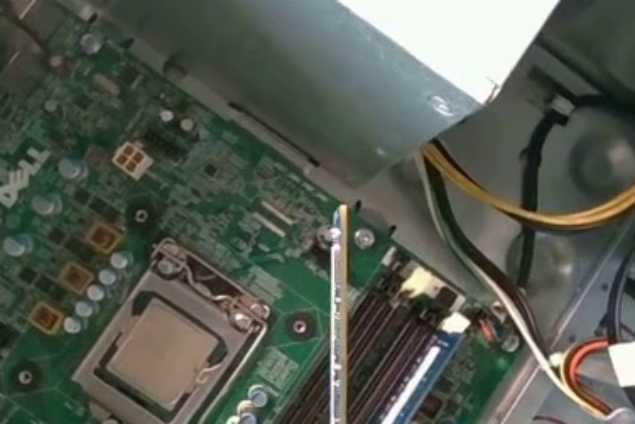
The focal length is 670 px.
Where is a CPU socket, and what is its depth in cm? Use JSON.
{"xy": [186, 333], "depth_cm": 25.5}
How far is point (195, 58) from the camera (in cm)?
24.5
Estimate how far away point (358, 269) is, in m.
0.268
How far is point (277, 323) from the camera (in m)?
0.265
